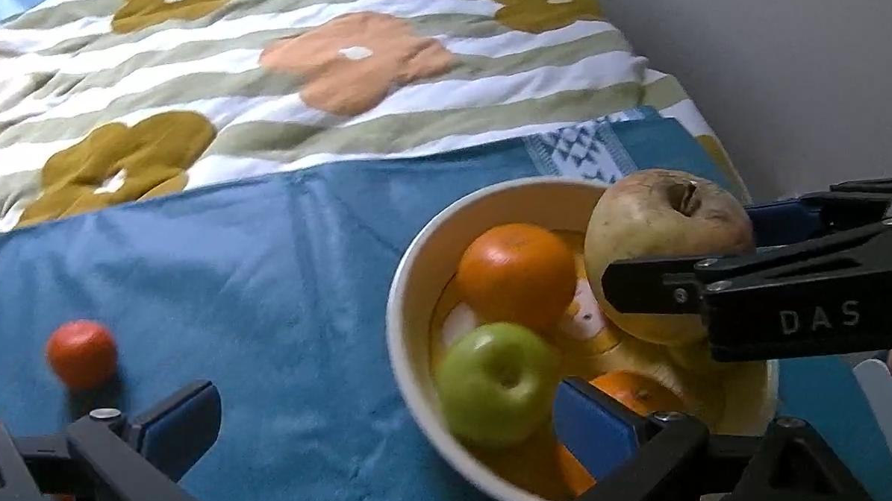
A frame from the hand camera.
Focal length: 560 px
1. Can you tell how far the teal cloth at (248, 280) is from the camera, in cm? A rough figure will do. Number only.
30
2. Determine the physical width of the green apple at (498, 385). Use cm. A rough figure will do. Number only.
5
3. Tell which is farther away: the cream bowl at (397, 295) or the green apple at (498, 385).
cream bowl
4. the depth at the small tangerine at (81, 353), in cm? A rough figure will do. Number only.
24
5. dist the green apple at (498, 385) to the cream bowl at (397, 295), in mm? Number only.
68
